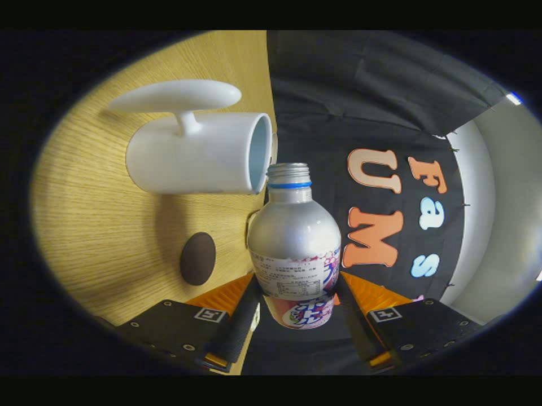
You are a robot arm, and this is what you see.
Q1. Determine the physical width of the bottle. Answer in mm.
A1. 59 mm

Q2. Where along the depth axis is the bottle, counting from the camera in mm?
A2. 99 mm

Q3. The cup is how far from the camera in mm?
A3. 88 mm

